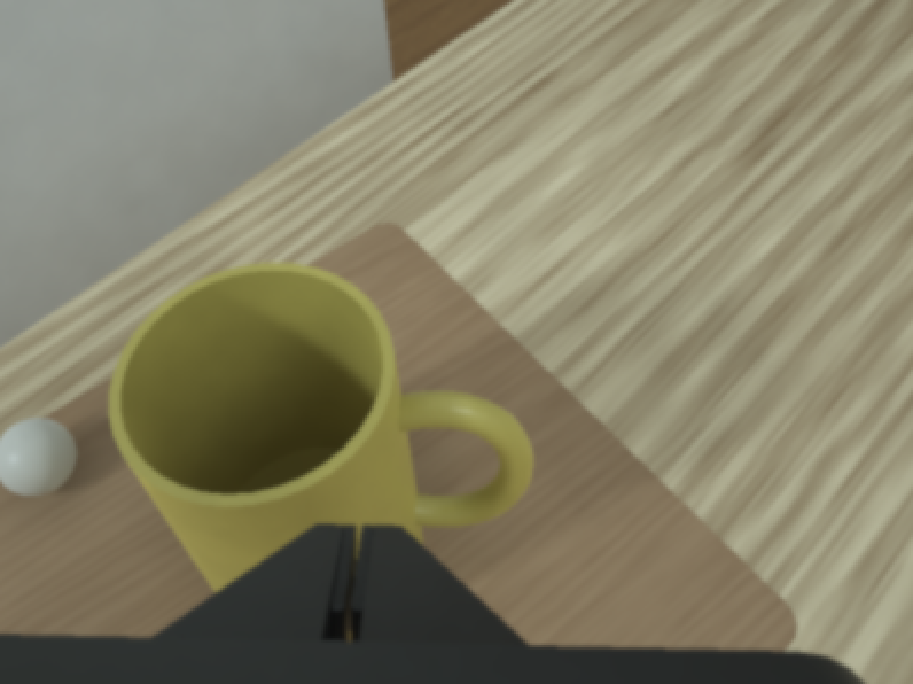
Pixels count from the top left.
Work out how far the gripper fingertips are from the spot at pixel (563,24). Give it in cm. 40.0 cm
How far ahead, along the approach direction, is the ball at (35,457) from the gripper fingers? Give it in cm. 14.5 cm
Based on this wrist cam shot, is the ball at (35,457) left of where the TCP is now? Yes
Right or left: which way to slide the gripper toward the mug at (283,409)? Left
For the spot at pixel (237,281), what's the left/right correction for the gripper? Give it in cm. 4.2 cm to the left
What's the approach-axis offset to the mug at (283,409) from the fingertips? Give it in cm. 14.5 cm
